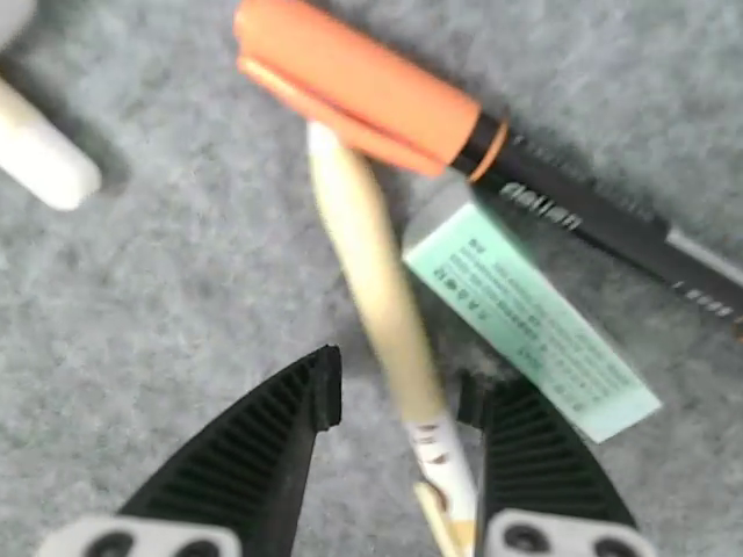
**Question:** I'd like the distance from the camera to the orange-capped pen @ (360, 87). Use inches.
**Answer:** 3.4 in

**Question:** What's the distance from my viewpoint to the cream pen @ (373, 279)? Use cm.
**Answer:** 10.4 cm

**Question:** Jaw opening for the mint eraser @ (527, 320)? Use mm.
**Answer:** 17 mm

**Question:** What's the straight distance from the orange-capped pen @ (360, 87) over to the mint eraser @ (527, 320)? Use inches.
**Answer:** 2.1 in

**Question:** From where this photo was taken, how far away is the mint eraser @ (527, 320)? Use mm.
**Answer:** 101 mm

